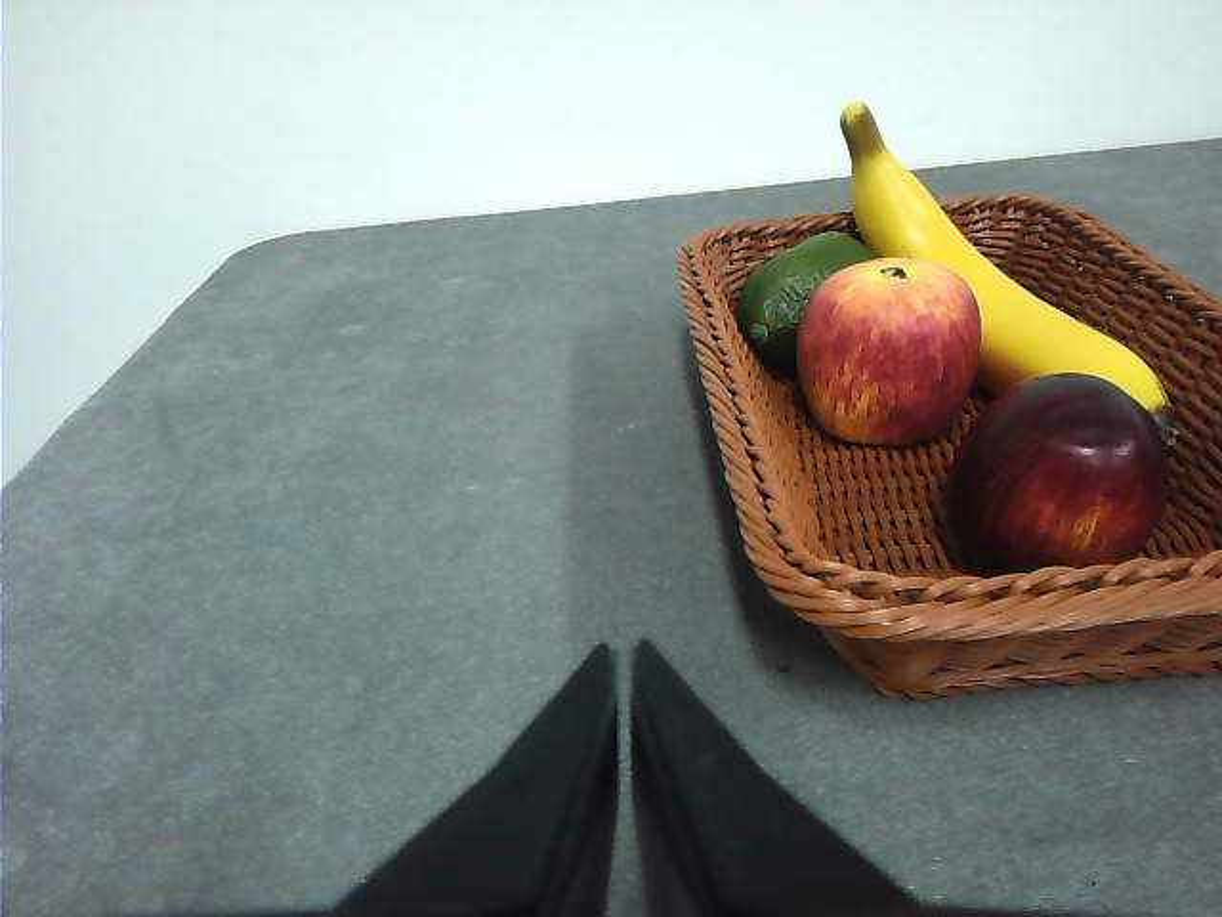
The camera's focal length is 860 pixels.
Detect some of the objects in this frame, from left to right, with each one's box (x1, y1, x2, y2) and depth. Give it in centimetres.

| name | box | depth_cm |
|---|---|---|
| brown wicker basket | [678, 195, 1222, 697] | 31.0 |
| green avocado | [737, 231, 874, 376] | 38.9 |
| dark red apple | [798, 258, 981, 445] | 32.3 |
| yellow banana | [840, 101, 1170, 430] | 34.3 |
| dark red apple | [947, 373, 1169, 573] | 25.1 |

